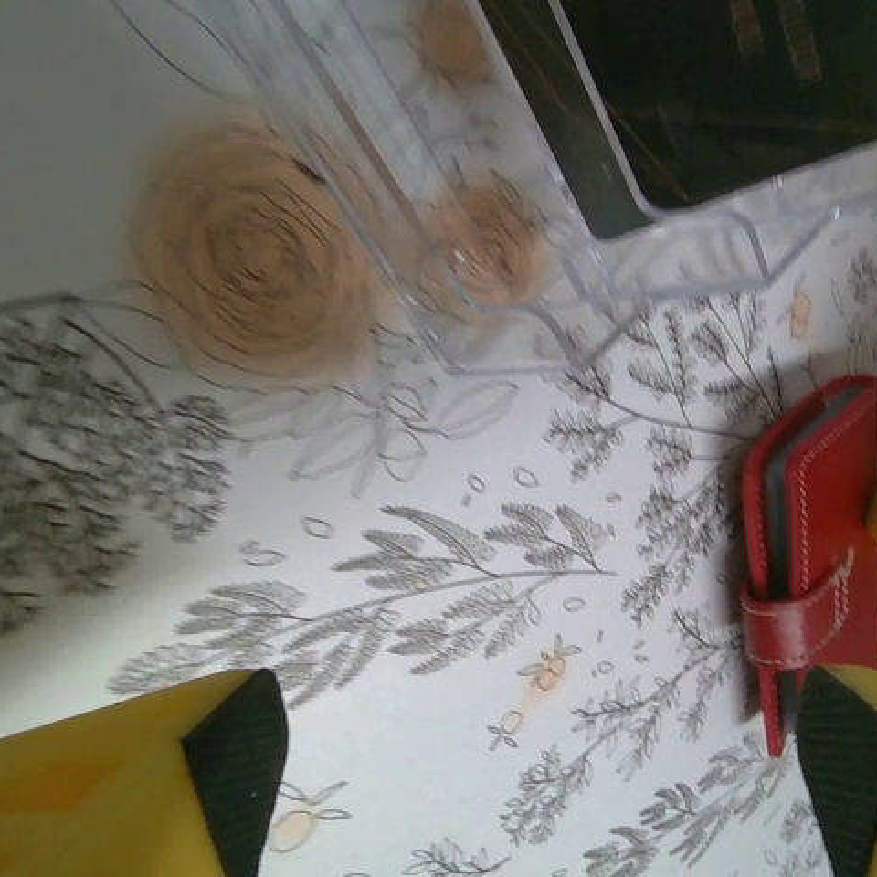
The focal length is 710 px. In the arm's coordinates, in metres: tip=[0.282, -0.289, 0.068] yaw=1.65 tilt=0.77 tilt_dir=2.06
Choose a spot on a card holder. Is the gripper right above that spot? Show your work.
Card holder: at (823, 530)
Where the gripper would land: (353, 591)
Error right in the image ≈ 0.130 m
Error up in the image ≈ -0.010 m (measured parallel to the ground, though from here the point appears above the landing spot)
Image right, in the arm's axes = (cos(yaw), sin(yaw)) = (cos(1.65), sin(1.65)) = (-0.079, 0.997)
Image up, in the arm's axes = (-sin(yaw), cos(yaw)) = (-0.997, -0.079)
Move = error right × image right + error up × image up = 0.130 × (-0.079, 0.997) + (-0.010) × (-0.997, -0.079) = (0.000, 0.130) m
Goal = tip + move = (0.282, -0.289) + (0.000, 0.130) = (0.282, -0.159) m
Distance to move = √(0.000² + 0.130²) = 0.130 m
Lined up (within 0.02 m)? 0.130 ≥ 0.02, so no
